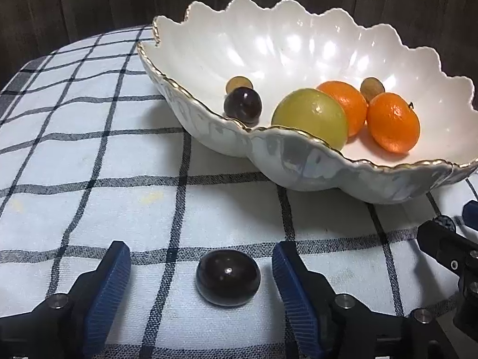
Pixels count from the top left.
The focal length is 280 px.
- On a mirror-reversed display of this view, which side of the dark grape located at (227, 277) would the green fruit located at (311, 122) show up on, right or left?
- left
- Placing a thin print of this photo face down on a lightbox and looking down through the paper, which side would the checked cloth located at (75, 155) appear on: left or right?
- right
